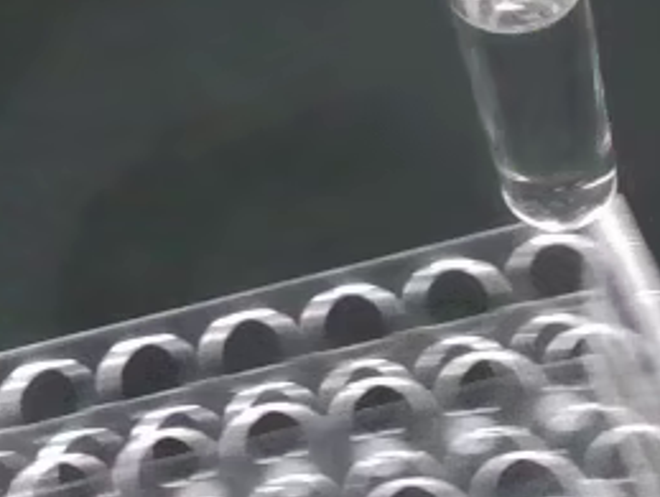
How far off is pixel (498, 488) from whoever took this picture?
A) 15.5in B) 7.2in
A)
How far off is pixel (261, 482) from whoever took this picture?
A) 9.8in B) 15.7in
B)
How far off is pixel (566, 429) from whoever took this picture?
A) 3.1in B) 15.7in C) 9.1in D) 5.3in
B)
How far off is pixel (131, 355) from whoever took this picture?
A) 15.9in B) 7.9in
A)
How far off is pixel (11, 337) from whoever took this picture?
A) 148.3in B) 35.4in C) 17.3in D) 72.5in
C)
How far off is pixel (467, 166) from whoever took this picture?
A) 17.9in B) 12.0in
A)
